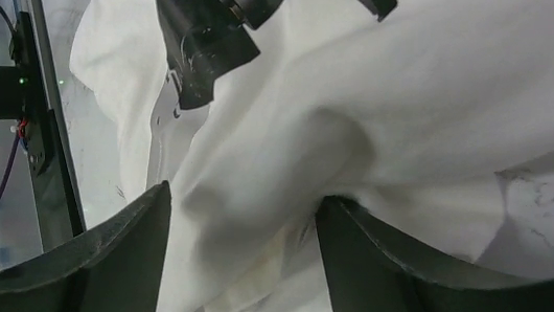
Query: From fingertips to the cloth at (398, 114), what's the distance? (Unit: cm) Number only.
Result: 6.4
